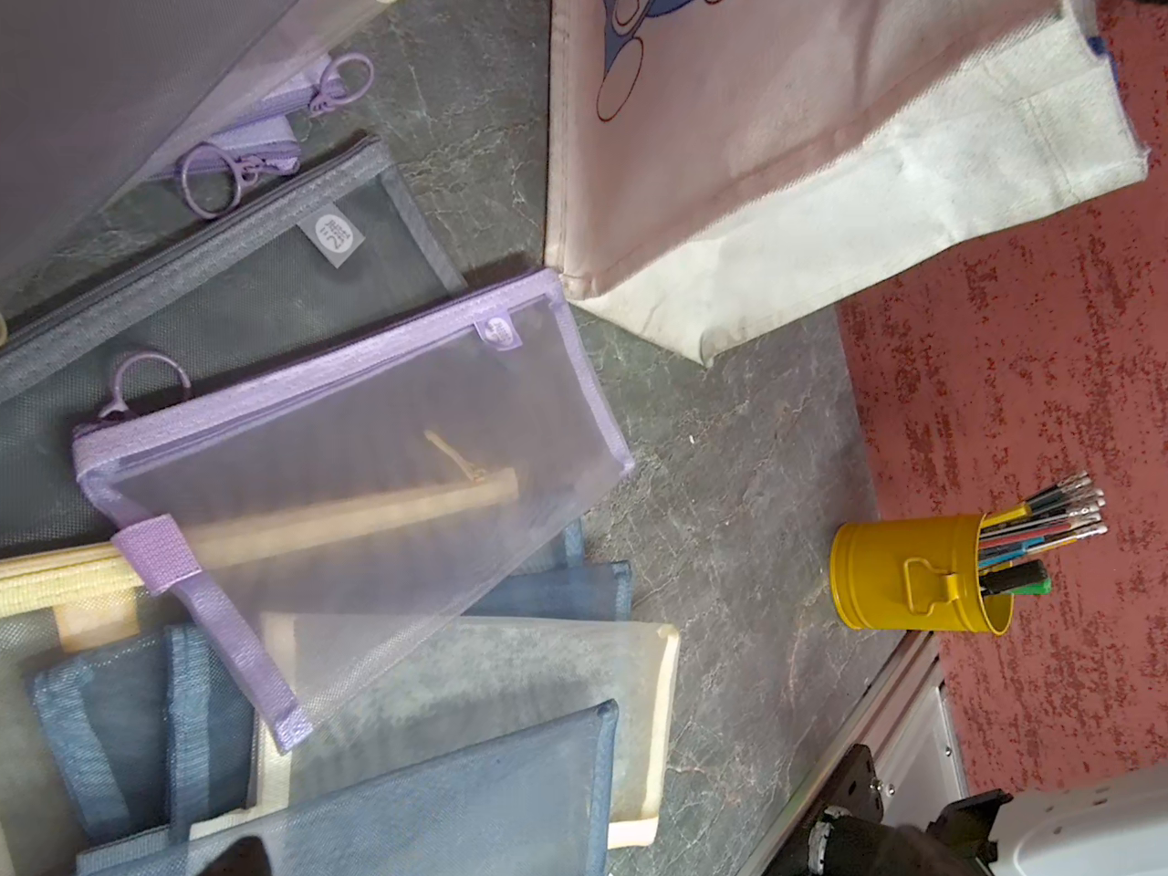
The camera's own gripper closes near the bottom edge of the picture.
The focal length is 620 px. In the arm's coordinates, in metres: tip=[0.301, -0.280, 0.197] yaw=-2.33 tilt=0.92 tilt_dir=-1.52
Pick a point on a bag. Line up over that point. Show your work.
Bag: at (795, 132)
Where the gripper would land: (283, 731)
Offset right in the image: about 0.149 m
Offset up in the image: about 0.216 m
Image right, in the arm's axes = (cos(yaw), sin(yaw)) = (cos(-2.33), sin(-2.33)) = (-0.688, -0.725)
Image up, in the arm's axes = (-sin(yaw), cos(yaw)) = (0.725, -0.688)
Move = offset right * image right + offset up * image up = 0.149 * (-0.688, -0.725) + 0.216 * (0.725, -0.688) = (0.054, -0.257) m
Target = tip + move = (0.301, -0.280) + (0.054, -0.257) = (0.355, -0.537) m
Distance to move = sqrt(0.054^2 + (-0.257)^2) = 0.263 m
Already lined up (within 0.02 m)? 0.263 >= 0.02, so no
